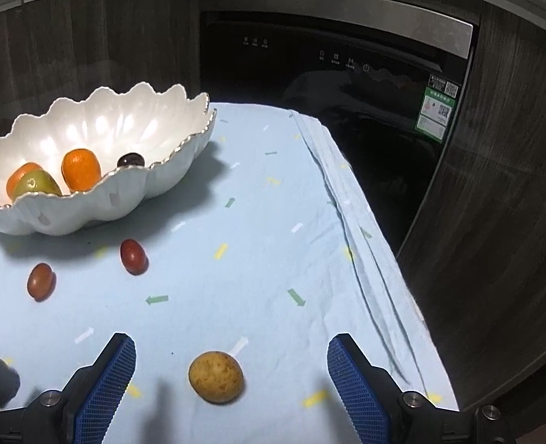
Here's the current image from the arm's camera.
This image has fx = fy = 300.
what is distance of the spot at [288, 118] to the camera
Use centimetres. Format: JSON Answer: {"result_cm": 42.3}
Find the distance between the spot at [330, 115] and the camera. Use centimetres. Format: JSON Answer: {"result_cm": 49.0}
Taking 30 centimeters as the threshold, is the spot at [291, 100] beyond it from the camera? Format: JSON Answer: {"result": true}
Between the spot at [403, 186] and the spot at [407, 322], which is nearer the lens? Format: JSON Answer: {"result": "spot at [407, 322]"}
